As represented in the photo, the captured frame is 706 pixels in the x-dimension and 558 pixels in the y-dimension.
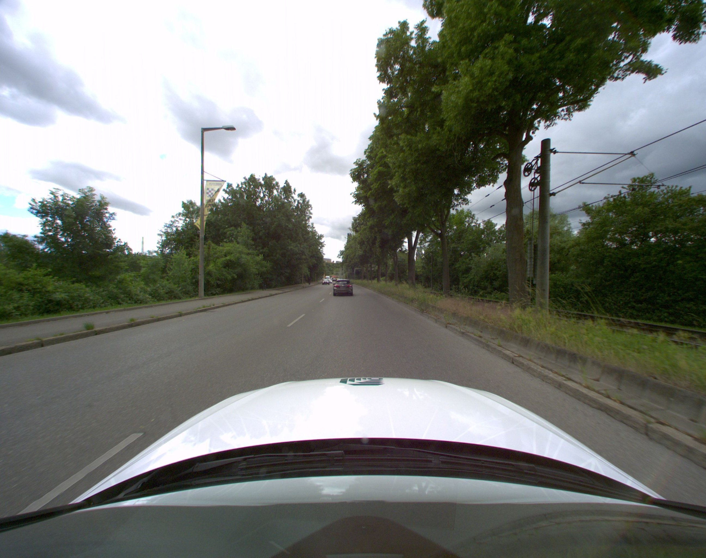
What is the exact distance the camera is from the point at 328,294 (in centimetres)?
2602

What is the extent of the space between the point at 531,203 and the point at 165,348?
13197 millimetres

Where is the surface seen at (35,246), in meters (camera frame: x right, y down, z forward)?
(-13.83, -1.29, 11.32)

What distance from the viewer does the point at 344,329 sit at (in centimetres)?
788

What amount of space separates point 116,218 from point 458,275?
42.1 metres

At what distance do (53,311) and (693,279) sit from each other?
30224mm

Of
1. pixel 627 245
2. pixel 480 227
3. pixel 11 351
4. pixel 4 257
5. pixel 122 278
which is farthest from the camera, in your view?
pixel 480 227

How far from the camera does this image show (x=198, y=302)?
1473 centimetres

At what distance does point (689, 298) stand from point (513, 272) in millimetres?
14622

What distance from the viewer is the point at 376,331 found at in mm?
7519

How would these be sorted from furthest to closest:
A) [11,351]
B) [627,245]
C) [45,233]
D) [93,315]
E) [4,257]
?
1. [627,245]
2. [45,233]
3. [4,257]
4. [93,315]
5. [11,351]

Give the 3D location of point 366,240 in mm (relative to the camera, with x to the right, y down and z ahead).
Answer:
(799, -3312, 24149)

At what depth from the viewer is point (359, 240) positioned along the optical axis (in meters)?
26.6

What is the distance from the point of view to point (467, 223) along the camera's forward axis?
48164mm

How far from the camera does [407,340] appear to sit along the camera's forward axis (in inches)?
253

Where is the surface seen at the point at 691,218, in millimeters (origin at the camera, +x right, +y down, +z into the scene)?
(18598, -3248, 14720)

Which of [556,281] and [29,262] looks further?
[556,281]

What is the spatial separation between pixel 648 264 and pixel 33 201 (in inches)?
1272

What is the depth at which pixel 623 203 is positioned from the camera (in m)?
18.4

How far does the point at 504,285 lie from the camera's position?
113 ft

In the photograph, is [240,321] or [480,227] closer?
[240,321]

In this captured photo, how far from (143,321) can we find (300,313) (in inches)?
217

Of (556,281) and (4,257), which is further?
(556,281)
